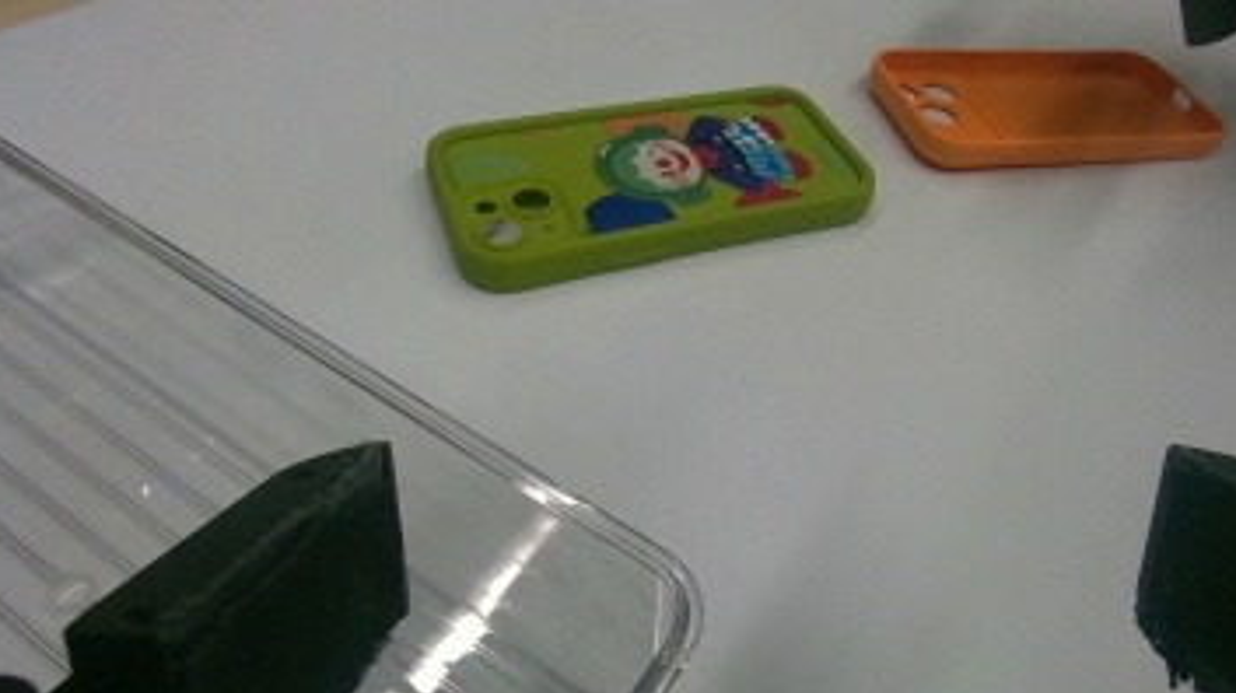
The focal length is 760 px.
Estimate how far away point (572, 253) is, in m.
0.23
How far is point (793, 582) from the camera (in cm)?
18.5
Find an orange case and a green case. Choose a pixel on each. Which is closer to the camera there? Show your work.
Orange case: pixel (989, 106), depth: about 33.5 cm
Green case: pixel (614, 187), depth: about 25.6 cm
Compare the depths: 25.6 < 33.5
Closer to the camera: green case
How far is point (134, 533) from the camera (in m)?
0.17
